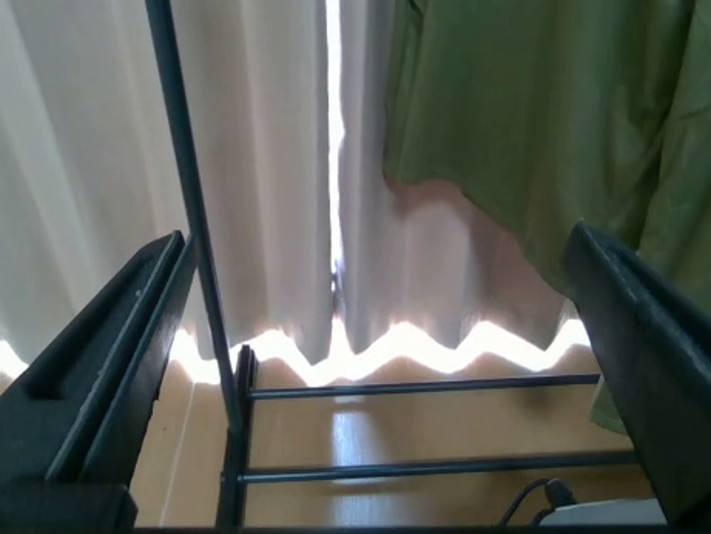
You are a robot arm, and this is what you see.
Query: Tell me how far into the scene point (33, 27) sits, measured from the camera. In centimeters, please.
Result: 60.6
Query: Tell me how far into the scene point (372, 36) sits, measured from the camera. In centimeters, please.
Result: 62.3
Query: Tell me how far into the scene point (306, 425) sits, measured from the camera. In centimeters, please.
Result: 88.3
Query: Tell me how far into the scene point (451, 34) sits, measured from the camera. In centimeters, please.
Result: 56.6
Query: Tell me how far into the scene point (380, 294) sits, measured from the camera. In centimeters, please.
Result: 91.4
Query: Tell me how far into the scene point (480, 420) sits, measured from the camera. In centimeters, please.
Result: 89.1
